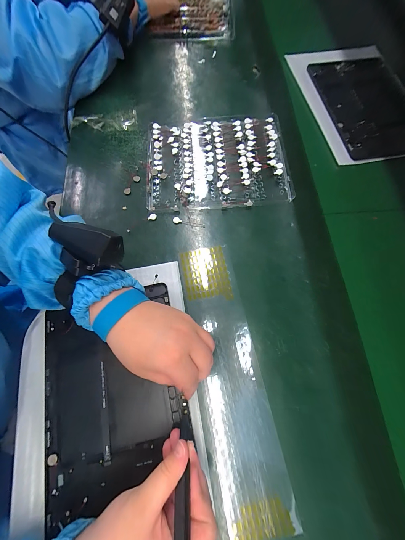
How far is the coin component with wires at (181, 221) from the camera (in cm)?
31.3
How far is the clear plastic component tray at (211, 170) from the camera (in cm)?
33.5
